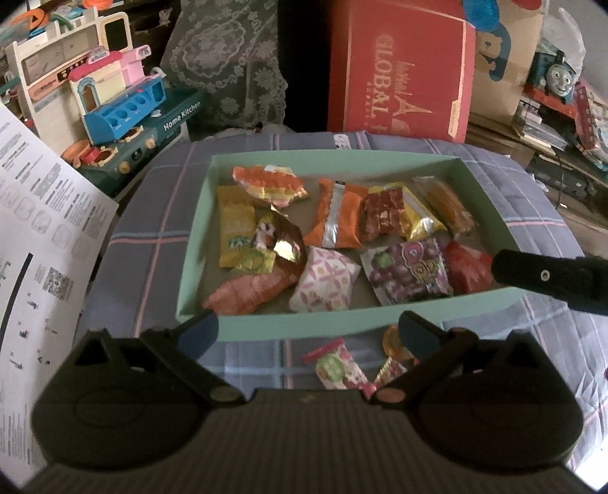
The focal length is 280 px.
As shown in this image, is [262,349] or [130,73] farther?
[130,73]

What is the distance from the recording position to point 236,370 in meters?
0.24

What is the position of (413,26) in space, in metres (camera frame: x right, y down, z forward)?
(0.234, -0.479, 0.451)

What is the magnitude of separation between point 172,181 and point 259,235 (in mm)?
230

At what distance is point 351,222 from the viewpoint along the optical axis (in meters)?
0.33

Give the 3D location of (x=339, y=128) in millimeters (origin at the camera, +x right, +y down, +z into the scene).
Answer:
(75, -264, 606)

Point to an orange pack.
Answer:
(392,341)

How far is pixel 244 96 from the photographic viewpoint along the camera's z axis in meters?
0.85

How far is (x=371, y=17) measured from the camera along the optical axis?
455 millimetres

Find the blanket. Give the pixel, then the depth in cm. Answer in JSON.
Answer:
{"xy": [160, 243], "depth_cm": 33.6}

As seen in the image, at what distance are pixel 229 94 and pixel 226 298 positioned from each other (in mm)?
840

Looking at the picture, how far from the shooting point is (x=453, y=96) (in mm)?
528

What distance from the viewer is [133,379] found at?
0.185ft

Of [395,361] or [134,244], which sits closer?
[395,361]

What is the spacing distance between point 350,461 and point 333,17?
0.71 meters

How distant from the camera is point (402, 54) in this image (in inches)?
19.42

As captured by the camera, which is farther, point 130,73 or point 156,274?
point 130,73

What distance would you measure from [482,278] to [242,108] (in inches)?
35.56

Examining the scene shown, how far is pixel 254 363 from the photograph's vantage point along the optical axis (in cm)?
24.9

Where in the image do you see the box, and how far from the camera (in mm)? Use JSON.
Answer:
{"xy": [266, 326], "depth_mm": 236}
